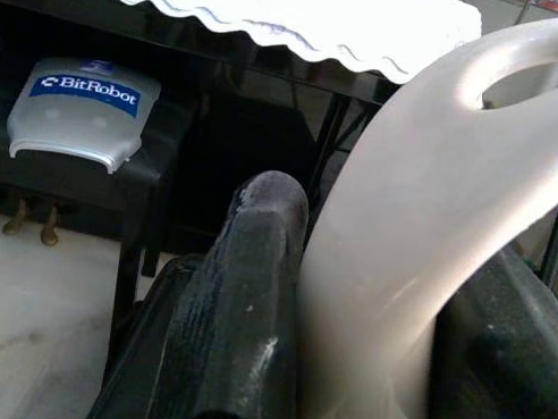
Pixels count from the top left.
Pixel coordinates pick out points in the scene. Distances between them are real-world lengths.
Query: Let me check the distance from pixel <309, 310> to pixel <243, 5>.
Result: approx. 0.536 m
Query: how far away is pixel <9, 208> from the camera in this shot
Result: approx. 1.003 m
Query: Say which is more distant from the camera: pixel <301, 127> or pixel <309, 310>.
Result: pixel <301, 127>
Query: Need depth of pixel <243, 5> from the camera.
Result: approx. 0.533 m
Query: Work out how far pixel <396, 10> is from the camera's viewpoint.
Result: approx. 0.546 m
